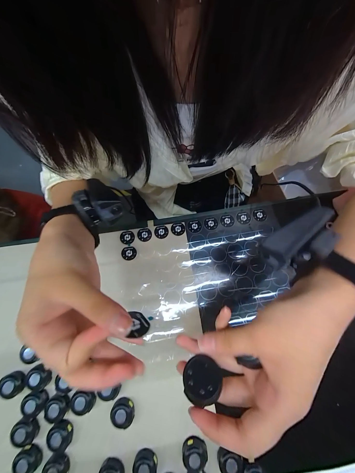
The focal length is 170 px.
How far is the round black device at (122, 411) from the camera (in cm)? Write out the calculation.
Opposite edges: (123, 397), (123, 429)
Physical size ≈ 4.3 cm
Size in pixels = 429 - 397 = 32 px
Depth = focal length × physical size / size in pixels = 170 × 4.3 / 32 = 22.8 cm
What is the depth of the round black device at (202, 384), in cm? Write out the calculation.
Opposite edges: (202, 354), (202, 408)
Physical size ≈ 4.2 cm
Size in pixels = 408 - 354 = 54 px
Depth = focal length × physical size / size in pixels = 170 × 4.2 / 54 = 13.2 cm
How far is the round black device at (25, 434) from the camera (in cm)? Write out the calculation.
Opposite edges: (10, 432), (38, 432)
Physical size ≈ 3.7 cm
Size in pixels = 38 - 10 = 28 px
Depth = focal length × physical size / size in pixels = 170 × 3.7 / 28 = 22.5 cm
